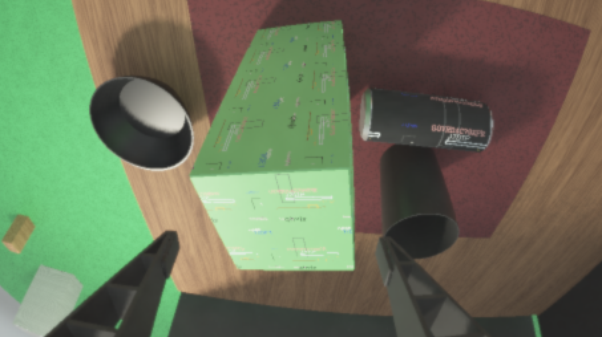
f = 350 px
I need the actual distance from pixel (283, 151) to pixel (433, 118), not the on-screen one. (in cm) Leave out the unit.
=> 19.8
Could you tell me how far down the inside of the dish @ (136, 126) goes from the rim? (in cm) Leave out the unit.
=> 3.6
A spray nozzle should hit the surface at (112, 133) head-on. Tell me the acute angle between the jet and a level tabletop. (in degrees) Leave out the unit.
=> 29
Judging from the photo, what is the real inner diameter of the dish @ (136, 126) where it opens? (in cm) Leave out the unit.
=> 12.8
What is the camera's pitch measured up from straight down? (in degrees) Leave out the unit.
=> 44
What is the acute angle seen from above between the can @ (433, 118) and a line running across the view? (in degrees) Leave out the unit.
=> 1
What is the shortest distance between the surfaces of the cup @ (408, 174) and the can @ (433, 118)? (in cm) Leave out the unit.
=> 1.9
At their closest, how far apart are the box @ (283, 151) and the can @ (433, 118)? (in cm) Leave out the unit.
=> 1.2
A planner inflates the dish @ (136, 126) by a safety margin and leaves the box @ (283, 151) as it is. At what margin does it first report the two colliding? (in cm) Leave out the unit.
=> 8.2
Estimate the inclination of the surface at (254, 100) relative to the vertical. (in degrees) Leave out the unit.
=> 0
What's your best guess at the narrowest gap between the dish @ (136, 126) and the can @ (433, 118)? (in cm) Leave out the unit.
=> 17.4
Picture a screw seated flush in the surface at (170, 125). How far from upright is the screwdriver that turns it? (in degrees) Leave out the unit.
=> 0
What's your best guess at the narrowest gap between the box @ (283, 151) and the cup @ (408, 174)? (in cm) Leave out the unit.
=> 7.5
